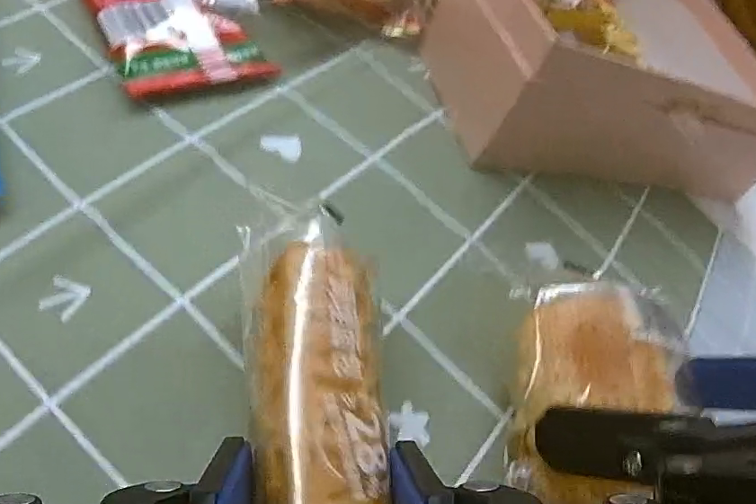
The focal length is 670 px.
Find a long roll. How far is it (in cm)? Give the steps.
Position in the image: (316, 385)
Edge pixels: (253, 433), (386, 428)
Apparent size = √((386 − 253)² + (433 − 428)²) = 133 px
True size ≈ 2.8 cm
Distance from the camera = focal length × true size ÷ apparent size = 670 × 2.8 ÷ 133 = 14.1 cm
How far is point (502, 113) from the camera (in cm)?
24.9
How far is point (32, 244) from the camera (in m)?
0.191
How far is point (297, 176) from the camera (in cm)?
23.7
